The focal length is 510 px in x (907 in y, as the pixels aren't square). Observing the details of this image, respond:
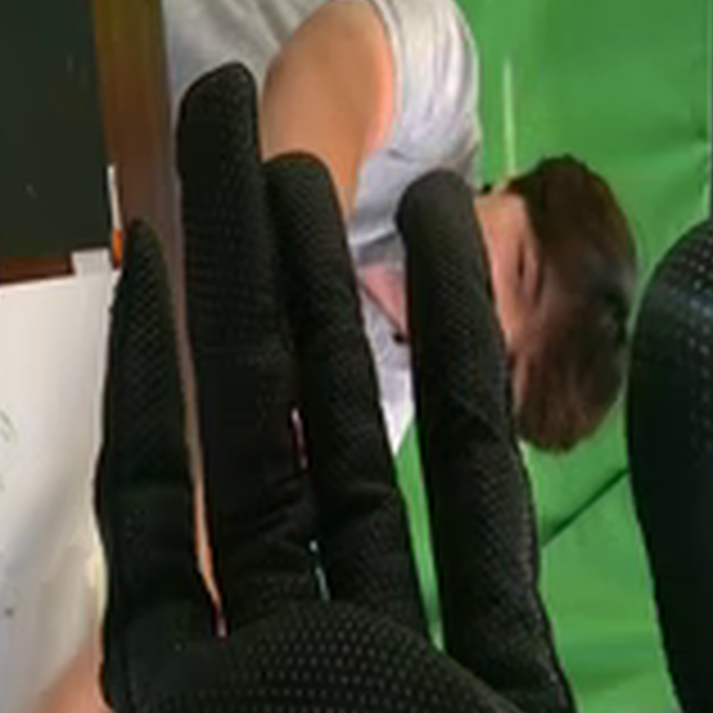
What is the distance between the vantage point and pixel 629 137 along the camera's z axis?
1.546 m

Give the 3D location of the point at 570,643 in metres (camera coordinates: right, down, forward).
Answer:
(0.720, 0.545, 1.720)

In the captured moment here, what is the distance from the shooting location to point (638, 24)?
151.8 centimetres

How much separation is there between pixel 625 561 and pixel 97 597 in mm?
1775

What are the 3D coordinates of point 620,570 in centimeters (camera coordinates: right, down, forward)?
(87.2, 40.1, 170.5)

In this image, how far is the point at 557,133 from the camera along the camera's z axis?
1.530 m

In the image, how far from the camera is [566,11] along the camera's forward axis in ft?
4.916

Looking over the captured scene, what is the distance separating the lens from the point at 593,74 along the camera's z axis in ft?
4.988

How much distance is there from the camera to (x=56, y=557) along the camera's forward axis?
26.3cm

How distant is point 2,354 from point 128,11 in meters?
0.218

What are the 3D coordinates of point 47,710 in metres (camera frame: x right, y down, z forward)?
(-0.156, 0.100, 0.244)

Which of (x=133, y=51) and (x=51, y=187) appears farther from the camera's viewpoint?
(x=133, y=51)

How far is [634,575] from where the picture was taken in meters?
1.705

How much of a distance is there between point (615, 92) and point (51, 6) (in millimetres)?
1582

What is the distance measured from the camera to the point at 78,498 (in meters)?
0.288

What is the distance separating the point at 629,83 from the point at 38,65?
1.624 m

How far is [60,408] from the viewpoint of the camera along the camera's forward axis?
10.91 inches

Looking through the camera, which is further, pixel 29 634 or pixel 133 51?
pixel 133 51

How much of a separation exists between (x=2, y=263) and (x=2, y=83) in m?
0.051

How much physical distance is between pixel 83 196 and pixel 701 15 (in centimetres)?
175.9
